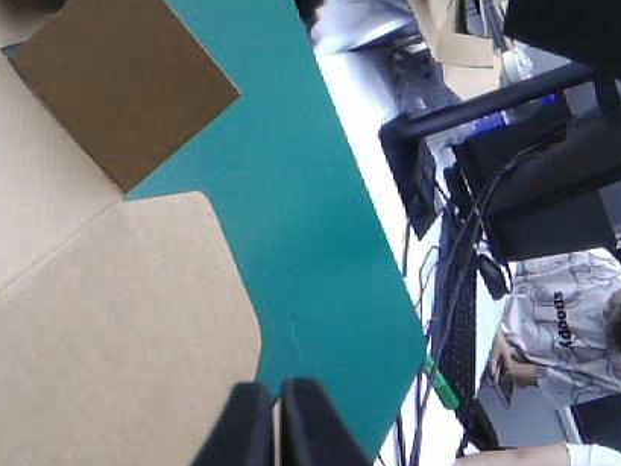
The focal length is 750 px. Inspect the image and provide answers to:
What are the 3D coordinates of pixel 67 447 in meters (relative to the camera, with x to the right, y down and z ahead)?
(-0.113, 0.100, 0.345)

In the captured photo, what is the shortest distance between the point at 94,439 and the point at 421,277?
1052mm

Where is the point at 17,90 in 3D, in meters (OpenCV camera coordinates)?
(-0.153, -0.075, 0.387)

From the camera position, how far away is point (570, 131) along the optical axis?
1.18 m

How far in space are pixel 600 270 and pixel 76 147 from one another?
1980 millimetres

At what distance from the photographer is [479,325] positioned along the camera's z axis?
59.49 inches

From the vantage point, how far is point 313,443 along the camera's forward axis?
0.09 m

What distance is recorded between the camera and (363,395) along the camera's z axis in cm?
65.1

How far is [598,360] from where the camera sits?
217.7cm

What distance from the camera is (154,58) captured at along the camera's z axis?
37.7 centimetres

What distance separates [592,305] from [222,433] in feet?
7.20

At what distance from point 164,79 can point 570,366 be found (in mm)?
2030

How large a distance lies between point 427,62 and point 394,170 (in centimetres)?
30.4

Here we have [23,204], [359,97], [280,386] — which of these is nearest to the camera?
[23,204]

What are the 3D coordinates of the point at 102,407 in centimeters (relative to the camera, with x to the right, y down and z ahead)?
(-10.4, 8.8, 37.2)

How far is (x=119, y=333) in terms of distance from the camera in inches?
15.70

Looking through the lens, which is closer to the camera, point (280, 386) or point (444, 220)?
point (280, 386)

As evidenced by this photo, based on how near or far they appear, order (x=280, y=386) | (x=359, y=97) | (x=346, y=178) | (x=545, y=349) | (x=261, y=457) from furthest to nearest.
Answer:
(x=545, y=349), (x=359, y=97), (x=346, y=178), (x=280, y=386), (x=261, y=457)

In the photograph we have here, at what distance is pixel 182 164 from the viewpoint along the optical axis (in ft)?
1.68

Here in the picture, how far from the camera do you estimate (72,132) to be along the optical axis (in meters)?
0.41

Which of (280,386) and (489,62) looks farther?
(489,62)

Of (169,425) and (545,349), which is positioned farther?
(545,349)

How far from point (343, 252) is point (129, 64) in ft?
1.23
